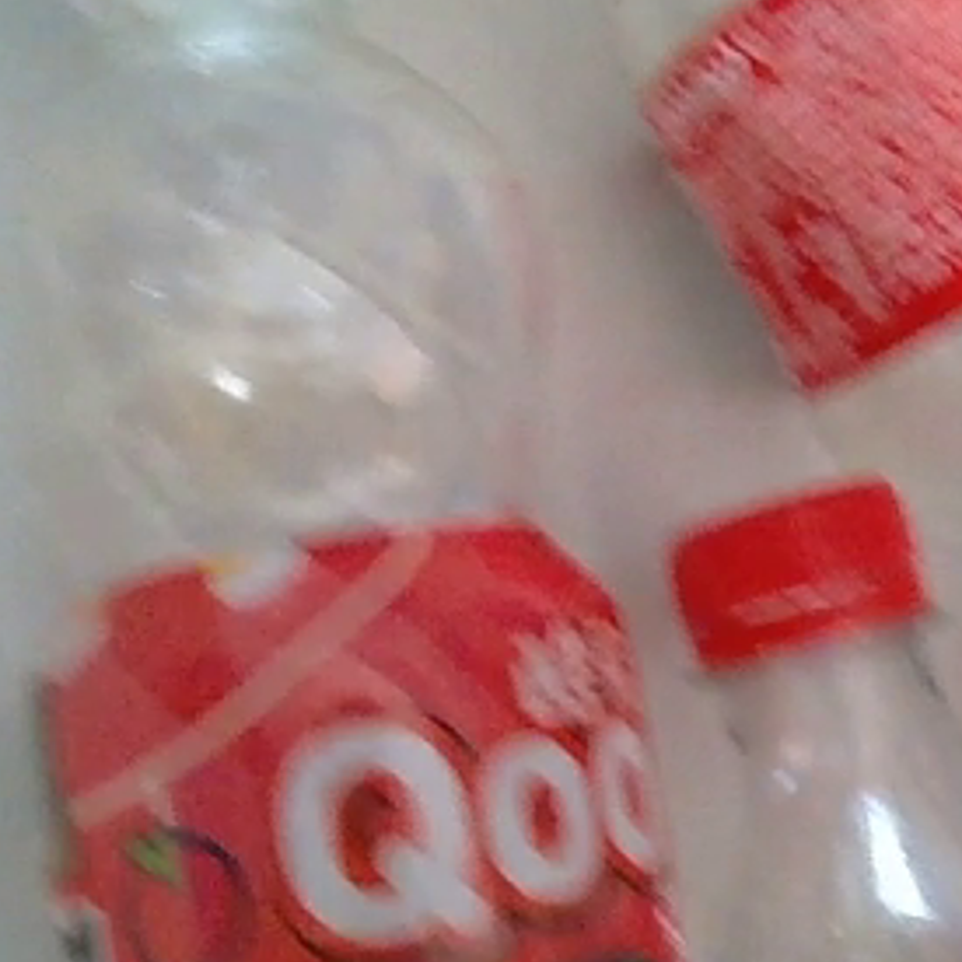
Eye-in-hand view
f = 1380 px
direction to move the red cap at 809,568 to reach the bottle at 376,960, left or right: left
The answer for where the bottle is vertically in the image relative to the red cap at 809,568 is down.
